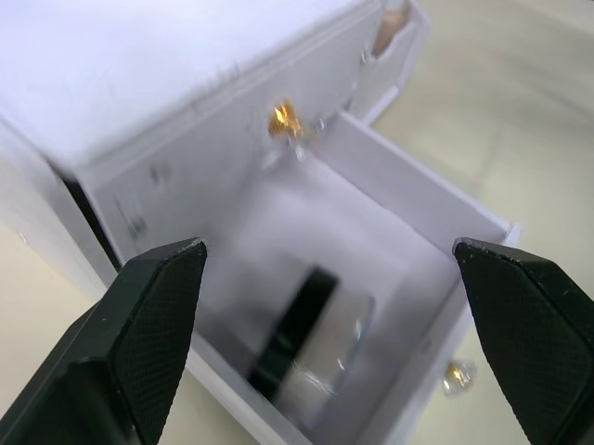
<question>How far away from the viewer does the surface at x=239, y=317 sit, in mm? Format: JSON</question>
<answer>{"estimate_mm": 179}</answer>
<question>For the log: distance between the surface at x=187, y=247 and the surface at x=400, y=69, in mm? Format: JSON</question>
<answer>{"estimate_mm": 267}</answer>
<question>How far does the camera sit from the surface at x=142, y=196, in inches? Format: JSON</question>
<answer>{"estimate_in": 3.9}</answer>
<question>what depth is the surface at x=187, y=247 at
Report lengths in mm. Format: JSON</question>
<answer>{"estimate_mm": 91}</answer>
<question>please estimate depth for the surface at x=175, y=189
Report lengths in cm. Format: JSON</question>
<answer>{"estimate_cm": 11.1}</answer>
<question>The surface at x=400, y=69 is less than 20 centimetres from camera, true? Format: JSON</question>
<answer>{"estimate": false}</answer>
